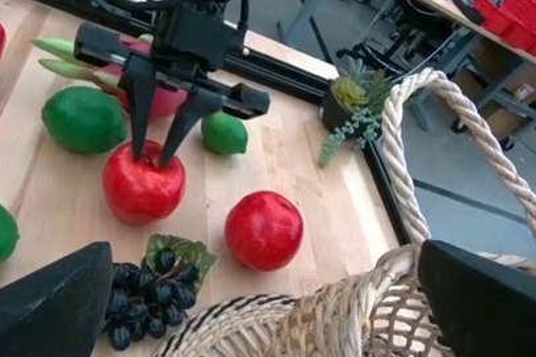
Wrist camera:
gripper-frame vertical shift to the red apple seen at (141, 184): down 7.7 centimeters
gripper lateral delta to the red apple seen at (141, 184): left 8.5 centimeters
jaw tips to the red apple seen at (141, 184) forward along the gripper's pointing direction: 25.9 centimeters
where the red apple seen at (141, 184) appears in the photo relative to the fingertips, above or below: above
